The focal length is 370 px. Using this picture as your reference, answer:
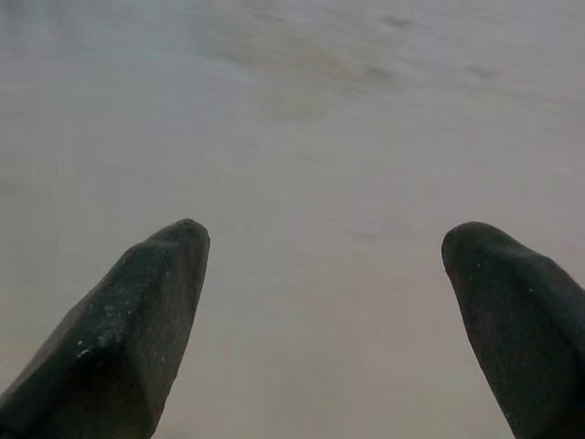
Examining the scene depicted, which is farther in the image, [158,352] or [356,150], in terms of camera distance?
[356,150]

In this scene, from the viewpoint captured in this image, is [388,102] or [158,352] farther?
[388,102]

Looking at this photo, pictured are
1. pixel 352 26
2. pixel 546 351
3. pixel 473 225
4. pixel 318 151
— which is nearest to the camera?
pixel 546 351

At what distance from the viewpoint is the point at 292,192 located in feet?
0.825

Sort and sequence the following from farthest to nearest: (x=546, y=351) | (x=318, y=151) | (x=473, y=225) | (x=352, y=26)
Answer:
(x=318, y=151), (x=352, y=26), (x=473, y=225), (x=546, y=351)

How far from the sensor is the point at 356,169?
0.762ft

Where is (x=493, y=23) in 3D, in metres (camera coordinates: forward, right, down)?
(0.177, 0.098, -0.092)

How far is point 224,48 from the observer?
0.692 ft

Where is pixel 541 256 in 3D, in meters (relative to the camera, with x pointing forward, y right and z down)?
(0.075, 0.052, 0.009)

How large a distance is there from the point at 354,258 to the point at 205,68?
0.519 ft

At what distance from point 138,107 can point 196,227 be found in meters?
0.176

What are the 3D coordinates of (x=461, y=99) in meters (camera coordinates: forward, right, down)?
(0.197, 0.092, -0.061)

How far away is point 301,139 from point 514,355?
18.0cm

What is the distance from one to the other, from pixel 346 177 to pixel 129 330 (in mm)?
193

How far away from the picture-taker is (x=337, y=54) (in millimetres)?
201

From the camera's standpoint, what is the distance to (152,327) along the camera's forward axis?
66 mm

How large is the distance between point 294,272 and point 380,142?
0.120 metres

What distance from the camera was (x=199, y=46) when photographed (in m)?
0.213

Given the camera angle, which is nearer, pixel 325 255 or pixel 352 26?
pixel 352 26

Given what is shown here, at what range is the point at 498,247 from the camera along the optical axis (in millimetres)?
81

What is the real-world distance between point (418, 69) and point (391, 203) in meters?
0.081

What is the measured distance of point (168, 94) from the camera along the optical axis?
232 mm

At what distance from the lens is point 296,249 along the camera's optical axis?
0.896 feet
